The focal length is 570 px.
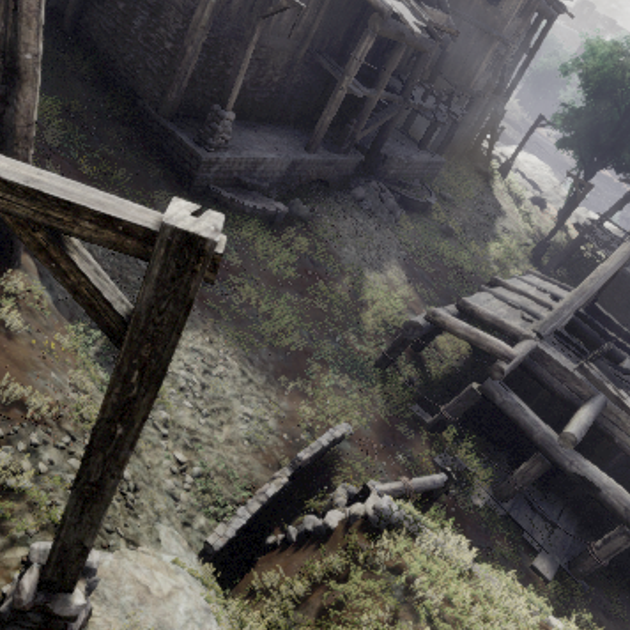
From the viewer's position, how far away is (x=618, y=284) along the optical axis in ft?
102

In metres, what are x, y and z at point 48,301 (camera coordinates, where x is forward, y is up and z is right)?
(10.17, 0.25, -4.88)

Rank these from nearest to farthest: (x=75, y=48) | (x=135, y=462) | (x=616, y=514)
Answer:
(x=135, y=462) → (x=616, y=514) → (x=75, y=48)

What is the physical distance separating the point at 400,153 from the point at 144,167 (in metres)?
13.7

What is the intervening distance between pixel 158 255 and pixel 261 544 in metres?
8.50

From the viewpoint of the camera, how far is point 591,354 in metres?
15.5

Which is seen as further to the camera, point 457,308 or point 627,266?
point 627,266

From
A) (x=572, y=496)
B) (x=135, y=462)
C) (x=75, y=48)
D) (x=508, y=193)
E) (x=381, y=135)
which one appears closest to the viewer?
(x=135, y=462)

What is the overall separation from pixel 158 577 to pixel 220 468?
4.25m

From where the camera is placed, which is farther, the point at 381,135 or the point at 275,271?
the point at 381,135

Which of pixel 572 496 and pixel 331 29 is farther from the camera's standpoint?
pixel 331 29

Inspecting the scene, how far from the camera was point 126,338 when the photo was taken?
10.0 ft

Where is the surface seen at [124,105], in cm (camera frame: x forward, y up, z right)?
(1697, 642, -583)

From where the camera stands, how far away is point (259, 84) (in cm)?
1932

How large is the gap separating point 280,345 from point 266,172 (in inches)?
271

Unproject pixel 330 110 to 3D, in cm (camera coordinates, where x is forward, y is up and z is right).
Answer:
(1960, 713, 50)

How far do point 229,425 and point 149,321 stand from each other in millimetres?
9101

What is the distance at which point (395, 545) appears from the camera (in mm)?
7858

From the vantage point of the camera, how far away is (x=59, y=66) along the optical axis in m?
16.7

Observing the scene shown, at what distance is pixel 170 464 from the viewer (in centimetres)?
1008

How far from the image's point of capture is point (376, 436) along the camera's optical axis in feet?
46.3

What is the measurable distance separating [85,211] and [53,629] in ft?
12.7

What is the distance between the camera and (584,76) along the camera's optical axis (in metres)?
36.1
